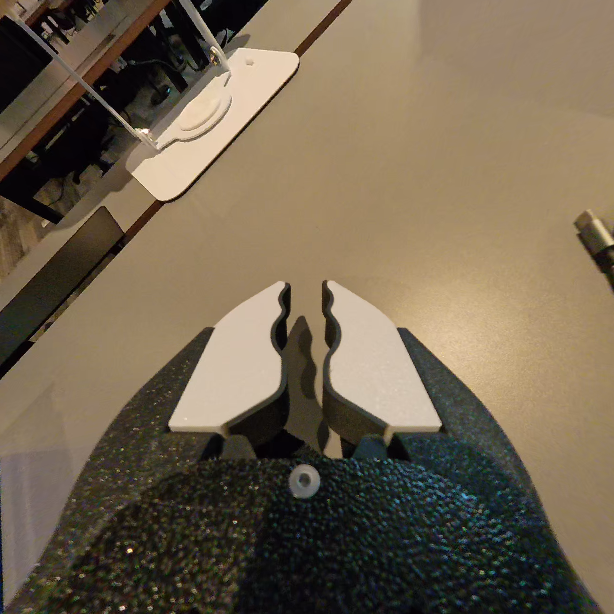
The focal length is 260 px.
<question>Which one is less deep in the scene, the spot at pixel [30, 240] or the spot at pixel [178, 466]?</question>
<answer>The spot at pixel [178, 466]</answer>
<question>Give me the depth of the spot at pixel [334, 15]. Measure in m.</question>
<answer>0.300 meters</answer>
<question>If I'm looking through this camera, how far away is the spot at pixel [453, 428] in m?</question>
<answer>0.064 meters</answer>
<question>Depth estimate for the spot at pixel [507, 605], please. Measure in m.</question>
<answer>0.037 meters</answer>
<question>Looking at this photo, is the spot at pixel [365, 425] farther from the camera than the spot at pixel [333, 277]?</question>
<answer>No</answer>
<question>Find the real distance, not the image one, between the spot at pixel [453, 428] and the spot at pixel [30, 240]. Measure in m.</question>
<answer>3.644 meters</answer>
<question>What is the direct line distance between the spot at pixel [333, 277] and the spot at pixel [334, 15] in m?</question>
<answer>0.344 meters</answer>
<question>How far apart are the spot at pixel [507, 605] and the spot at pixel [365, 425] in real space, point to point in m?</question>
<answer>0.034 meters</answer>
